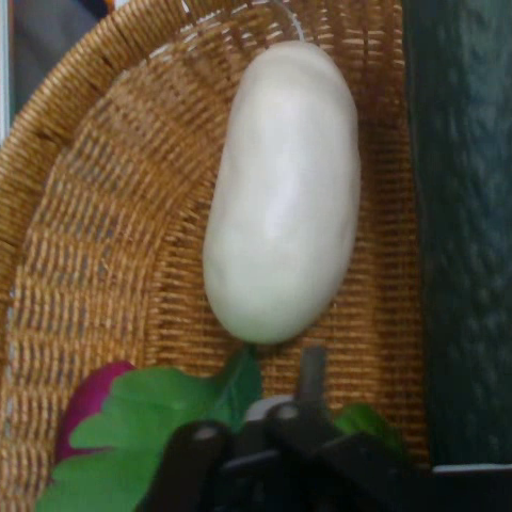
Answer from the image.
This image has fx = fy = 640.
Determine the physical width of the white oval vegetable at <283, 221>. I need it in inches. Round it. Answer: 2 in
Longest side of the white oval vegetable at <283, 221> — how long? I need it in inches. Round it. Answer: 5 in
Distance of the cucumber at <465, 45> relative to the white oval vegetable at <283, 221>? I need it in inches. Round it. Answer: 4 in
